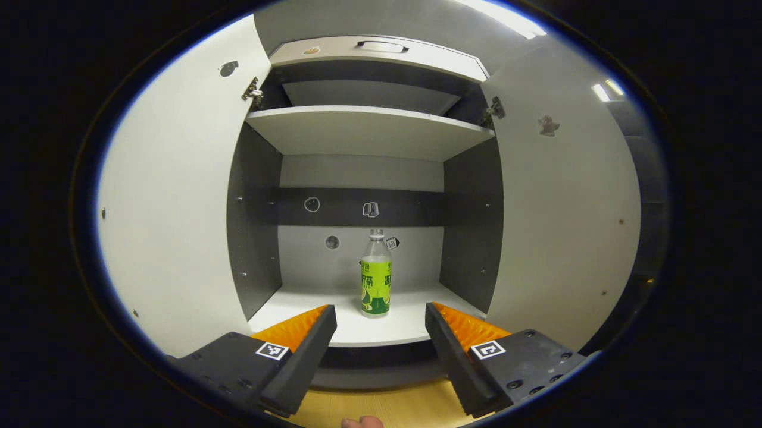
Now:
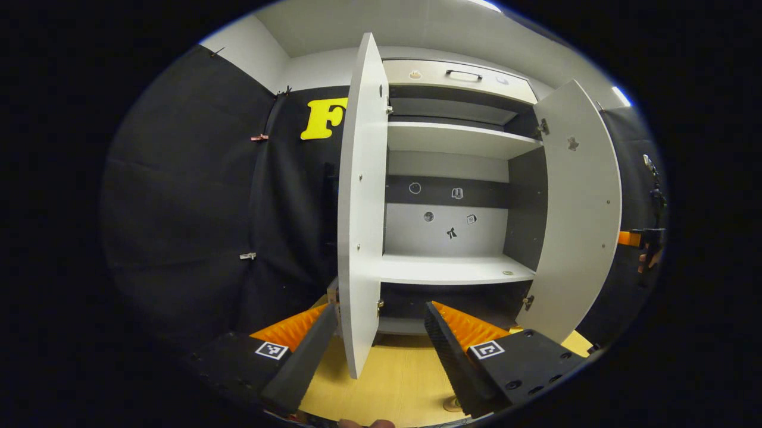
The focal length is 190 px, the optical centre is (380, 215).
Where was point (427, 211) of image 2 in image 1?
[330, 235]
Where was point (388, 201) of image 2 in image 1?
[274, 220]
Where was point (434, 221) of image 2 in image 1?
[341, 248]
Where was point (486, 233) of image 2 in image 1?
[413, 261]
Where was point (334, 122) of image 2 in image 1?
hidden
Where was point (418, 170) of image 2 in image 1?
[316, 180]
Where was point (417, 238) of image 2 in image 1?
[317, 271]
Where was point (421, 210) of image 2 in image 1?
[321, 233]
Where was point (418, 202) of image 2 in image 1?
[318, 223]
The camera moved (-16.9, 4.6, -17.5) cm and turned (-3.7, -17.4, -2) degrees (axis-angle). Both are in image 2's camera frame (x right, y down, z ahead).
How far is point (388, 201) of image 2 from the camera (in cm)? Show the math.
In image 1: (274, 220)
Lens distortion: too large to triangulate
Depth ≈ 74.3 cm
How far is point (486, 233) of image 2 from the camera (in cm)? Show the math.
In image 1: (413, 261)
Lens distortion: too large to triangulate
Depth ≈ 70.0 cm
